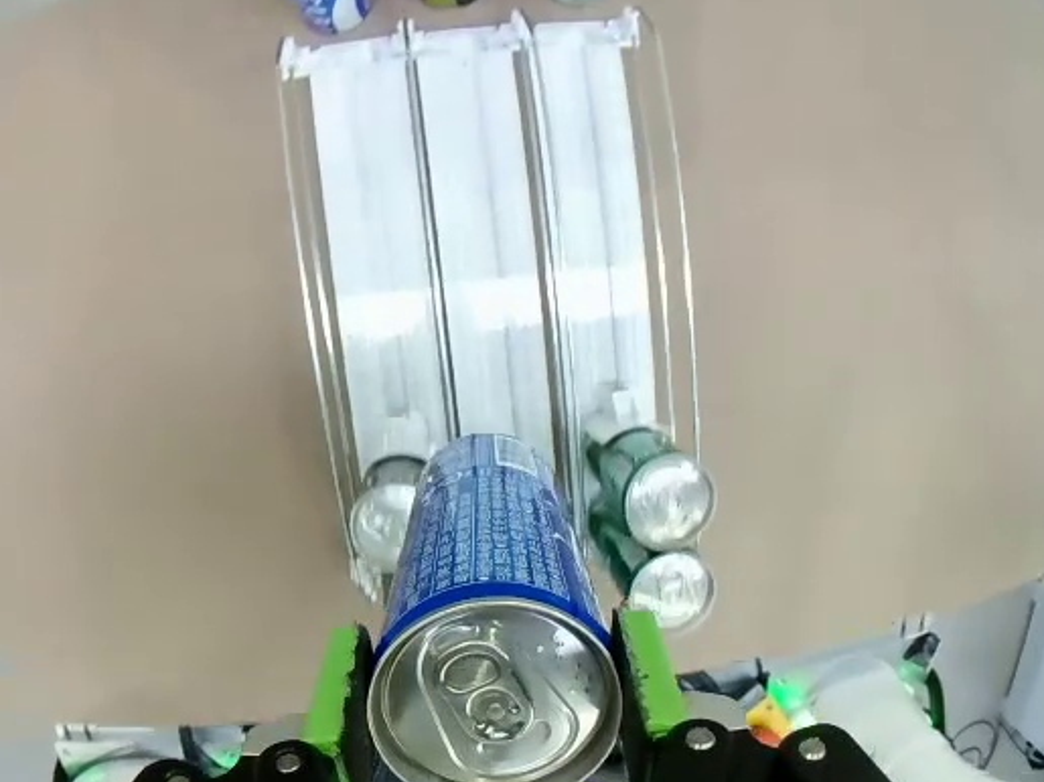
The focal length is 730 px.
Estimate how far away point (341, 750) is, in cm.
11.3
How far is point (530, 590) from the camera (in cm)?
13.7
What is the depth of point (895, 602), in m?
0.559
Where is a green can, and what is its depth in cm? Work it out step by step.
Location: (661, 491)
Edges: (614, 505), (694, 458)
Span in pixels = √((694 − 614)² + (505 − 458)²) = 93 px
Actual span ≈ 5.1 cm
Distance = focal length × actual span / span in pixels = 730 × 5.1 / 93 = 40.0 cm
